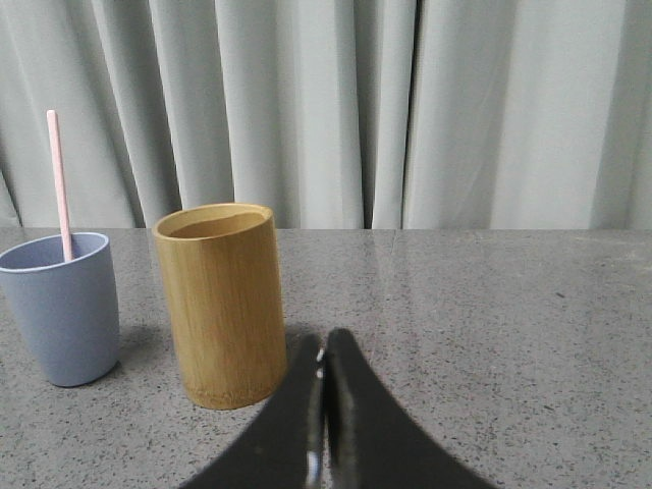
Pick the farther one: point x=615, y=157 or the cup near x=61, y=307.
Point x=615, y=157

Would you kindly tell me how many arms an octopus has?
An octopus has eight arms.

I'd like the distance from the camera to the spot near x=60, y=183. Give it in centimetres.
40.3 centimetres

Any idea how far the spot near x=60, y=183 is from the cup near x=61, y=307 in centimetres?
10.5 centimetres

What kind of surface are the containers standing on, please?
A speckled grey surface

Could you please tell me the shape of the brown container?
It is roughly cylindrical, with an open round top.

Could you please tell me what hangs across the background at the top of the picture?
A pale grey curtain

